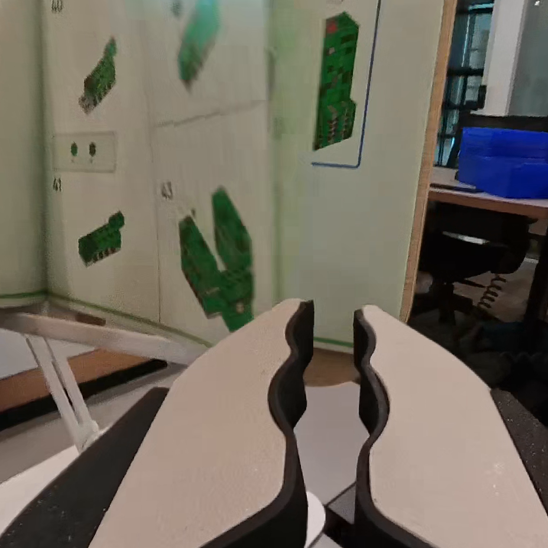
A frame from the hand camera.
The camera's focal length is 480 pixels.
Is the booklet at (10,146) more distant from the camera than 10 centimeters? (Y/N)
Y
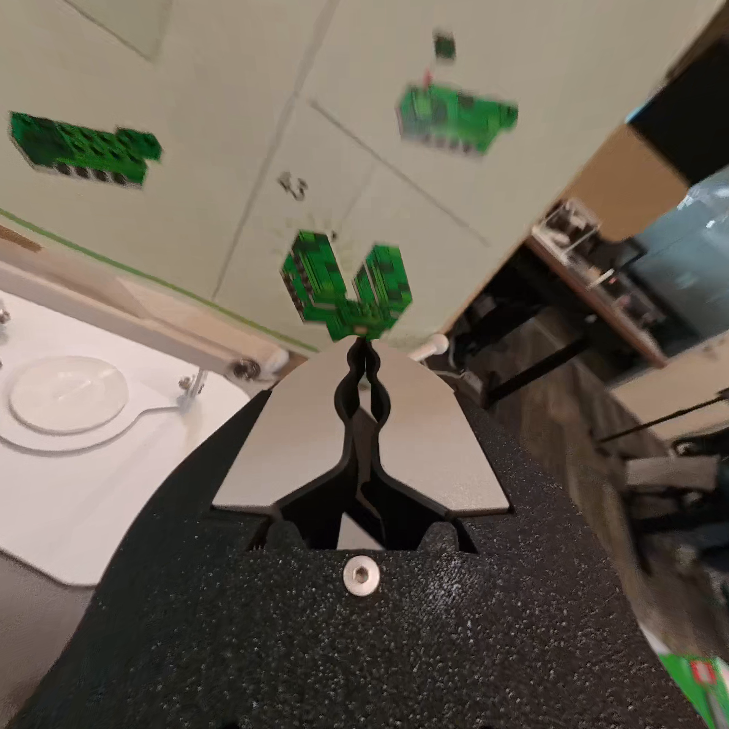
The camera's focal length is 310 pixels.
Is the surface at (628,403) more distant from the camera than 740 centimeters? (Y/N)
N
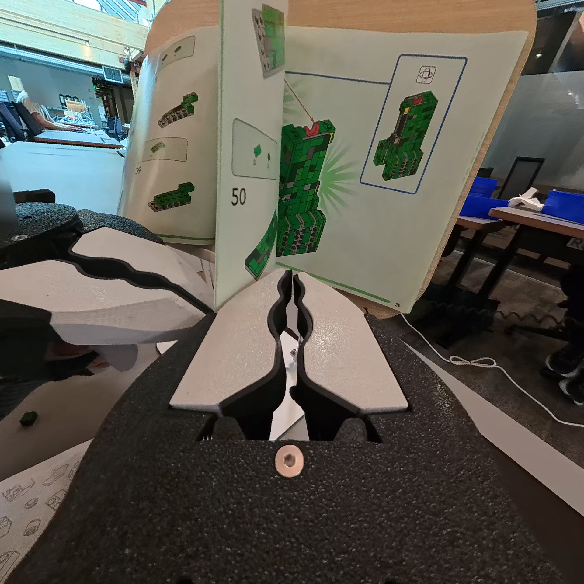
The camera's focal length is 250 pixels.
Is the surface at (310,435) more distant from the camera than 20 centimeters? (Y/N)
Y
